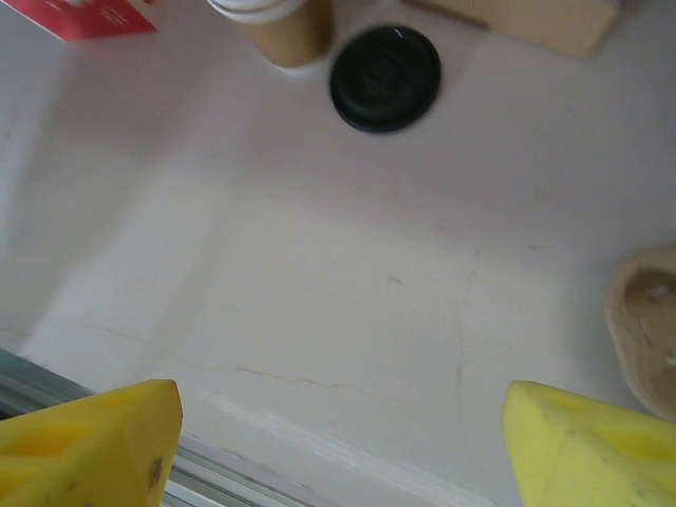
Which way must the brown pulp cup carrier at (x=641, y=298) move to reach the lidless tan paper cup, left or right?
left

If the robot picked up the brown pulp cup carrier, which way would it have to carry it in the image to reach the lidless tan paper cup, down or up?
up

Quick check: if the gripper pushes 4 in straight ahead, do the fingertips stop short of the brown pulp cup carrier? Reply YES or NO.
YES

